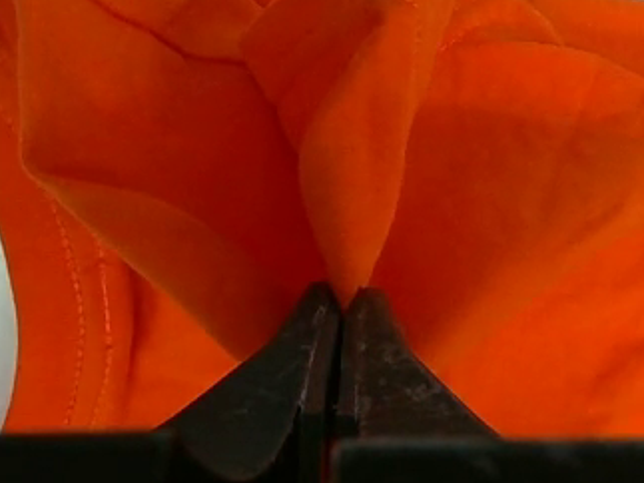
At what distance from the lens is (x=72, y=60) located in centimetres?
20.0

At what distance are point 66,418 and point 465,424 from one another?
0.634ft

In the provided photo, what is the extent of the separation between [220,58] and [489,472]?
0.19 m

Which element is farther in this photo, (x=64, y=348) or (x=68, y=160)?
(x=64, y=348)

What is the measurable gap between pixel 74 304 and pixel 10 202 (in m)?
0.04

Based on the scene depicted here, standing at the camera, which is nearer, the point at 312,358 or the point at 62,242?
the point at 312,358

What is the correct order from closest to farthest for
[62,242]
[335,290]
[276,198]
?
[335,290]
[276,198]
[62,242]

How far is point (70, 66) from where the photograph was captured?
0.656 ft

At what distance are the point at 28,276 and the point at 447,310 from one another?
0.410ft

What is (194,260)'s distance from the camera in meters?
0.18

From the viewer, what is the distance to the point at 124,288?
0.24 m

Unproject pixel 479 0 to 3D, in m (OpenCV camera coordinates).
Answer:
(0.048, -0.073, 0.231)

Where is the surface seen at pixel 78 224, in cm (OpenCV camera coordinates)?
(-6.9, -0.5, 22.9)

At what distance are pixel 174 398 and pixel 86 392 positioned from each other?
2.7cm

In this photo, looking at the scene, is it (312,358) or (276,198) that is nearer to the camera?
(312,358)

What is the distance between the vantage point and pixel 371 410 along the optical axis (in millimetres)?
86

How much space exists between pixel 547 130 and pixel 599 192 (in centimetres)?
2.8

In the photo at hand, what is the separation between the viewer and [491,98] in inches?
9.82

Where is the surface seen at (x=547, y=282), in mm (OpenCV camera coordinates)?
(79, 14, 270)

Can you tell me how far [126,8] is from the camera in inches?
8.05

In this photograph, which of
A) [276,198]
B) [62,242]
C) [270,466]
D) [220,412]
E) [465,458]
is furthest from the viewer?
[62,242]

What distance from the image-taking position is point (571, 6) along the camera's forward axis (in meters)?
0.24

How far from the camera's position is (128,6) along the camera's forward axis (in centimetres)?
20.5
